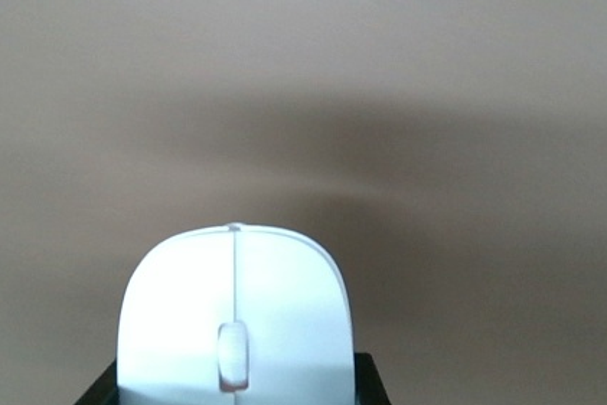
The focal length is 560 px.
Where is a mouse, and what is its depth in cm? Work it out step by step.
Position in the image: (237, 337)
Opposite edges: (117, 365), (352, 365)
Apparent size = 352 - 117 = 235 px
True size ≈ 5.8 cm
Distance from the camera = focal length · true size / apparent size = 560 · 5.8 / 235 = 13.8 cm
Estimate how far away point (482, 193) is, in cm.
25.8
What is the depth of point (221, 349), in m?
0.134
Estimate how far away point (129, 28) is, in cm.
25.0
